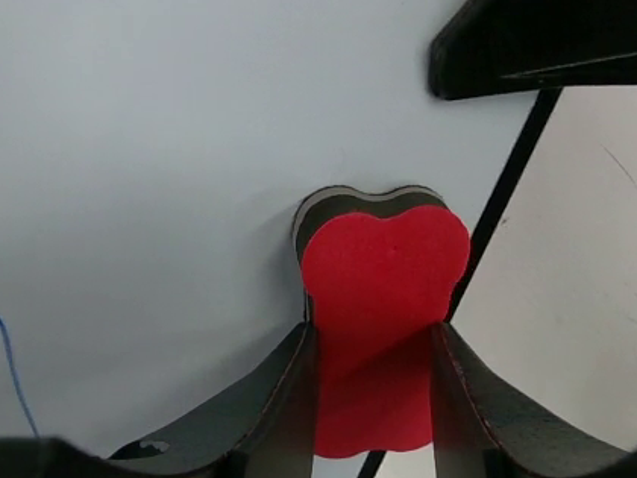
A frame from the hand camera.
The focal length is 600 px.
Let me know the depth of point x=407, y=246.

around 131 mm

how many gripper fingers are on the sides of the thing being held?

there are two, one on each side.

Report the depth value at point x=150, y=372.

around 152 mm

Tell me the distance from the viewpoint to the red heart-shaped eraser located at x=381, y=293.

around 136 mm

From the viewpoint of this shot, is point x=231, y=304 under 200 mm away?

yes

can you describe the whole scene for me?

a gripper is closed around a red-faced, curvy object with a dark layer behind it, which looks like a whiteboard eraser. it's over a smooth white surface with a black edge running diagonally on the right. there's a thin blue line at the left and a black object in the top right corner.

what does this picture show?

a gripper holding a red and dark layered eraser-like object against a white board with a black edge.

